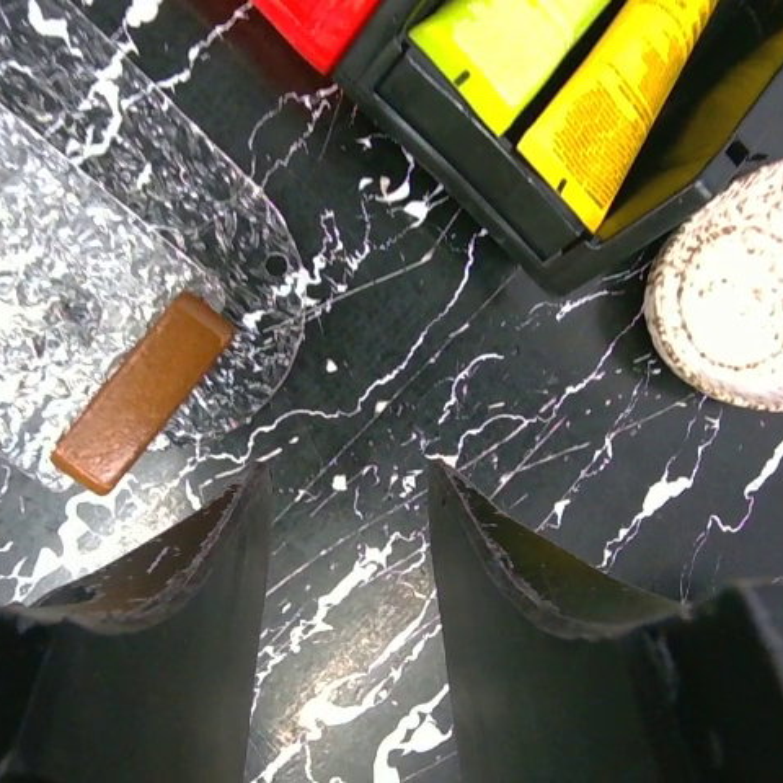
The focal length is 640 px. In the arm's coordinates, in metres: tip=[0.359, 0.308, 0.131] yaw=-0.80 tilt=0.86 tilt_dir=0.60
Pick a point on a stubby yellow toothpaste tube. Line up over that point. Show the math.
Stubby yellow toothpaste tube: at (584, 142)
Where the gripper would land: (302, 438)
Gap right in the picture ≈ 0.099 m
Gap up in the picture ≈ 0.110 m
Picture right, in the arm's axes = (cos(yaw), sin(yaw)) = (cos(-0.80), sin(-0.80)) = (0.697, -0.717)
Picture up, in the arm's axes = (-sin(yaw), cos(yaw)) = (0.717, 0.697)
Move = gap right × picture right + gap up × picture up = 0.099 × (0.697, -0.717) + 0.110 × (0.717, 0.697) = (0.148, 0.006) m
New position = tip + move = (0.359, 0.308) + (0.148, 0.006) = (0.507, 0.314) m
Distance to move = √(0.148² + 0.006²) = 0.148 m
Lined up already (within 0.02 m)? 0.148 ≥ 0.02, so no
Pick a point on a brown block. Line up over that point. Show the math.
Brown block: at (131, 408)
Where the gripper would land: (302, 438)
Gap right in the picture ≈ -0.055 m
Gap up in the picture ≈ 0.016 m
Picture right, in the arm's axes = (cos(yaw), sin(yaw)) = (cos(-0.80), sin(-0.80)) = (0.697, -0.717)
Picture up, in the arm's axes = (-sin(yaw), cos(yaw)) = (0.717, 0.697)
Move = gap right × picture right + gap up × picture up = -0.055 × (0.697, -0.717) + 0.016 × (0.717, 0.697) = (-0.027, 0.051) m
New position = tip + move = (0.359, 0.308) + (-0.027, 0.051) = (0.332, 0.359) m
Distance to move = √((-0.027)² + 0.051²) = 0.058 m
Lined up already (within 0.02 m)? 0.058 ≥ 0.02, so no
